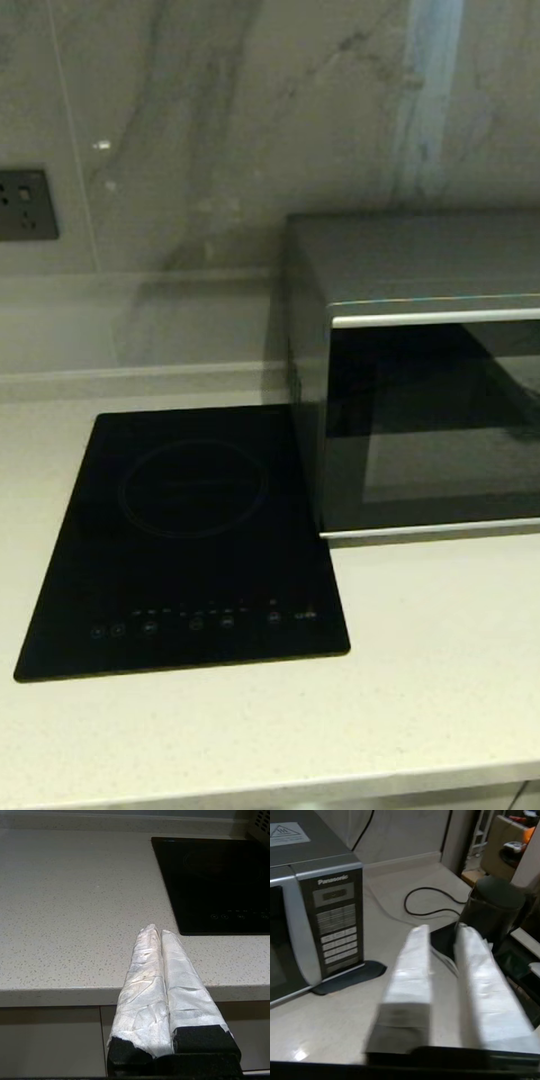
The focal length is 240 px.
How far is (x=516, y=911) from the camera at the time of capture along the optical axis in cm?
48.6

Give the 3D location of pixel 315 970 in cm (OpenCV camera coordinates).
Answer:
(-17.1, 4.8, 46.8)

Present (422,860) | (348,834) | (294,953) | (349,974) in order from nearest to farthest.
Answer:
1. (294,953)
2. (349,974)
3. (348,834)
4. (422,860)

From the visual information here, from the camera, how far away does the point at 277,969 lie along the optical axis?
41.6cm

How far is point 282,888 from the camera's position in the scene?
1.079 feet

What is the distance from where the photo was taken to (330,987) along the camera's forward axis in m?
0.52

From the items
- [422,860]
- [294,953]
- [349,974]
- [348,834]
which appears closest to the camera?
[294,953]

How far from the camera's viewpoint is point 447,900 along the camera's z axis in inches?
32.14

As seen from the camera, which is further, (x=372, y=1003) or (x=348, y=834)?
(x=348, y=834)

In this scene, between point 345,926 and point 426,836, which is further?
point 426,836

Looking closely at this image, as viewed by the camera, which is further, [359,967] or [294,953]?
[359,967]

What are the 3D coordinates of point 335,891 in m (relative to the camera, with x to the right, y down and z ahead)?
(-0.107, -0.082, 0.375)

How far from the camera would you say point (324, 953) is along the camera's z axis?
45.2 centimetres

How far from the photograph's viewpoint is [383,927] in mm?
698

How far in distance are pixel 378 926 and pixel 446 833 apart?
18.46 inches

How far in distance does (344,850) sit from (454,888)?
0.55 meters

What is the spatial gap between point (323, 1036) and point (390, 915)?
0.39 metres

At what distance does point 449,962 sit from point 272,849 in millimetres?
444

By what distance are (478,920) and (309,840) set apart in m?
0.36

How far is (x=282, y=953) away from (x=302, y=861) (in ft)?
0.48

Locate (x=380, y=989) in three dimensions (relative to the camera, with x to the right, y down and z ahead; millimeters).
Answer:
(-56, 101, 552)

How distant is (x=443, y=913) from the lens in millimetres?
770

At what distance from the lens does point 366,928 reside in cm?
68.6
